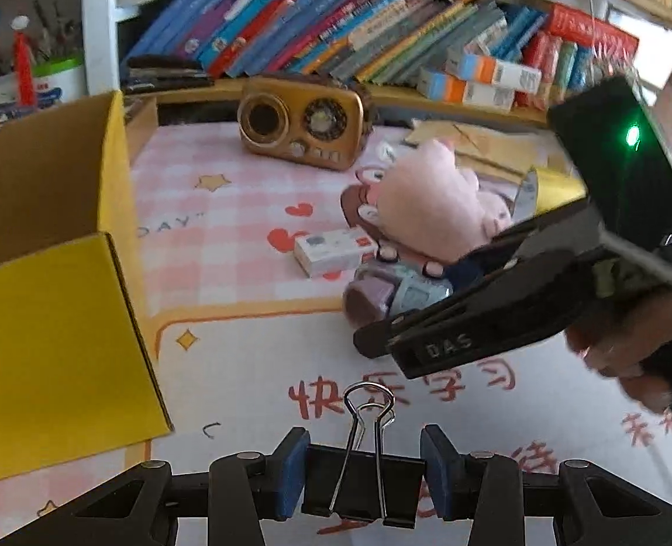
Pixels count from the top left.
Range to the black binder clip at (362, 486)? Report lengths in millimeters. Estimated at 124 mm.
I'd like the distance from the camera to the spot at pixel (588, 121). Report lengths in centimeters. Somewhere near 12 cm.
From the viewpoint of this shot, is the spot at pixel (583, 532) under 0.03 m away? no
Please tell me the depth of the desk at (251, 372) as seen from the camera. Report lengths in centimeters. The camera is 24 cm from the desk at (251, 372).
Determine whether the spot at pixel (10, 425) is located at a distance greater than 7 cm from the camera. yes
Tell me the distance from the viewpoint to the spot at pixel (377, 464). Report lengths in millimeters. It's 127 mm away.
